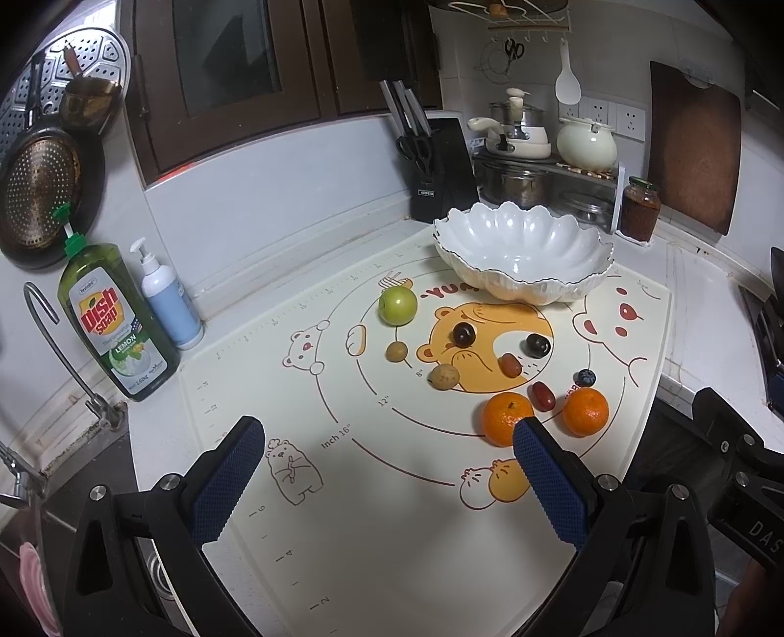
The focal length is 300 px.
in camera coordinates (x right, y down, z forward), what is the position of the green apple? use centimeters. (1.2, -3.4, 35.7)
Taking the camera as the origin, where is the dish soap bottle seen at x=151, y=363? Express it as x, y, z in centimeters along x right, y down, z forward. (-33.5, 4.3, 32.7)
